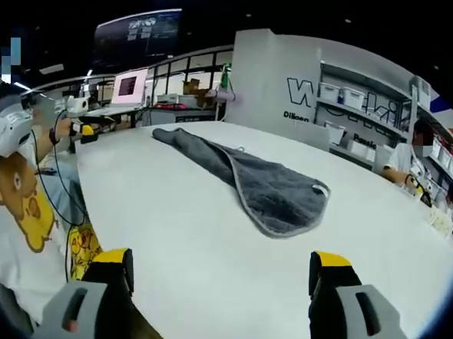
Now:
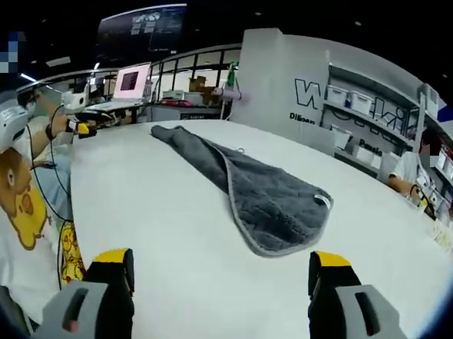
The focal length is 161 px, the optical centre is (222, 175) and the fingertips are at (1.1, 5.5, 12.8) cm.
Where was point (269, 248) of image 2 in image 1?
[277, 230]
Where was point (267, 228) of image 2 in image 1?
[274, 214]
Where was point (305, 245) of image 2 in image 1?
[307, 227]
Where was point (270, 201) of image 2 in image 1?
[274, 190]
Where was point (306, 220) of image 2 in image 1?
[307, 206]
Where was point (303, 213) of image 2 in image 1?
[303, 202]
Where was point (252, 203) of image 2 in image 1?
[258, 193]
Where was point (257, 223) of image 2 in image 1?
[264, 210]
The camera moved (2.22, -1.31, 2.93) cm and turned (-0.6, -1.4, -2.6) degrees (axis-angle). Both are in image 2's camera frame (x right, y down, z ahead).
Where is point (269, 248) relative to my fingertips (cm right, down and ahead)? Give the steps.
Match in image 1: (277, 230)
Lens distortion: too large to triangulate
Depth ≈ 19.9 cm
Right of the camera ≈ 6.4 cm
Down from the camera ≈ 10.2 cm
From the fingertips = (right, down, depth) - fingertips = (6.4, 10.2, 19.9) - (1.1, 5.5, 12.8) = (5.3, 4.7, 7.1) cm
Is that point where the fingertips would close? no
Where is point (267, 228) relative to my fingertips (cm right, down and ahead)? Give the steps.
Match in image 1: (274, 214)
Lens distortion: too large to triangulate
Depth ≈ 23.3 cm
Right of the camera ≈ 7.0 cm
Down from the camera ≈ 8.3 cm
From the fingertips = (right, down, depth) - fingertips = (7.0, 8.3, 23.3) - (1.1, 5.5, 12.8) = (5.9, 2.8, 10.5) cm
Is that point where the fingertips would close? no
